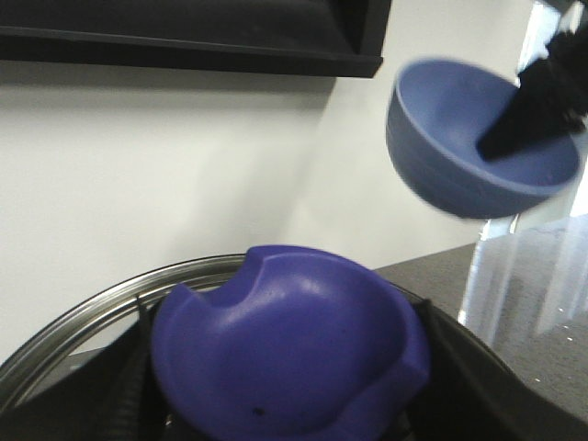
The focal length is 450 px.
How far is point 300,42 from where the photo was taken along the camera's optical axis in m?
0.470

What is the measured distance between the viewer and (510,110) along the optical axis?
0.377m

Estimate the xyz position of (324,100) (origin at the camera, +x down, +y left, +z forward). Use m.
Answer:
(-0.126, -0.038, 0.563)

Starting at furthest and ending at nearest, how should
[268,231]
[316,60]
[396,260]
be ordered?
[396,260], [268,231], [316,60]

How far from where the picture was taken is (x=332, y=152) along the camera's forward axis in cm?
59.4

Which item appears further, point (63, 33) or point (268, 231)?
point (268, 231)

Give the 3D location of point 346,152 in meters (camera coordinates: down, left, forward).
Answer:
(-0.067, -0.070, 0.606)

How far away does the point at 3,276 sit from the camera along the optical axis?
426 mm

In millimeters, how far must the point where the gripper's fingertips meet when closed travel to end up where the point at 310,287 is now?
12

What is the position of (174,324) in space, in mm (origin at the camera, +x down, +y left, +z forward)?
(26, 26, 98)

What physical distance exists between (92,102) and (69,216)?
0.367 ft

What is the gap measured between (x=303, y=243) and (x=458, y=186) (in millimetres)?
335

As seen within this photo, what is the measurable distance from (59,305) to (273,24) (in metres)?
0.356

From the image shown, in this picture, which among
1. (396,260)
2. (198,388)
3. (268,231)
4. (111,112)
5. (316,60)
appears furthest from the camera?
(396,260)

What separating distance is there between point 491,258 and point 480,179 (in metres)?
0.549

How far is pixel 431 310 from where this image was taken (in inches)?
4.27

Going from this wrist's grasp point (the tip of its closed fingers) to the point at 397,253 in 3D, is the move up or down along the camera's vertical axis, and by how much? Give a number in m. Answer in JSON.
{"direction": "down", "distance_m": 0.049}

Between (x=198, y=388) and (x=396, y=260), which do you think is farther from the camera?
(x=396, y=260)

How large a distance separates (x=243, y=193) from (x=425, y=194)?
0.862 feet

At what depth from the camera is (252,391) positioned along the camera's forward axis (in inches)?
3.82

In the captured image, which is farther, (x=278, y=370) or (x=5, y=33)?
(x=5, y=33)

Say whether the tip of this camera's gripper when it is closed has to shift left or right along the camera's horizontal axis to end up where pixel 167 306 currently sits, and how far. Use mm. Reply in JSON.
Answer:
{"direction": "left", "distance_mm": 28}

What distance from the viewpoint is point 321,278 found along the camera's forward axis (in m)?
0.121

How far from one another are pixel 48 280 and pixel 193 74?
0.250 m

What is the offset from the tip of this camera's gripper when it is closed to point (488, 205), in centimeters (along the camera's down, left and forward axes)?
(-3.1, -12.9, 18.6)

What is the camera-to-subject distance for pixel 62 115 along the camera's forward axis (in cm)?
40.9

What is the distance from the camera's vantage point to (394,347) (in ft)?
0.338
